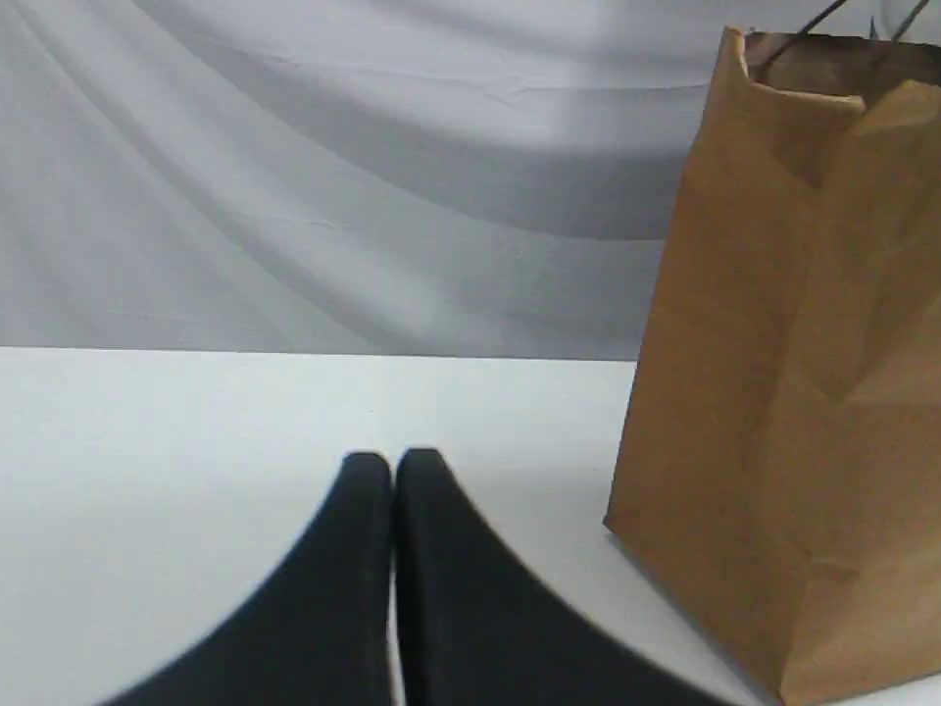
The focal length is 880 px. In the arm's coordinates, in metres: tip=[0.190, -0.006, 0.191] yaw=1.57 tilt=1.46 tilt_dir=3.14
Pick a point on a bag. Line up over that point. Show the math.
Bag: pixel (814, 508)
Spot straight below the gripper: below the image
Error right in the image ≈ 0.169 m
Error up in the image ≈ 0.168 m
Image right, in the arm's axes = (cos(yaw), sin(yaw)) = (cos(1.57), sin(1.57)) = (0.001, 1.000)
Image up, in the arm's axes = (-sin(yaw), cos(yaw)) = (-1.000, 0.001)
Move = error right * image right + error up * image up = 0.169 * (0.001, 1.000) + 0.168 * (-1.000, 0.001) = (-0.168, 0.169) m
Goal = tip + move = (0.190, -0.006) + (-0.168, 0.169) = (0.022, 0.163) m
Length of the move = sqrt((-0.168)^2 + 0.169^2) = 0.238 m
Lined up before moving (within 0.02 m)? 0.238 >= 0.02, so no
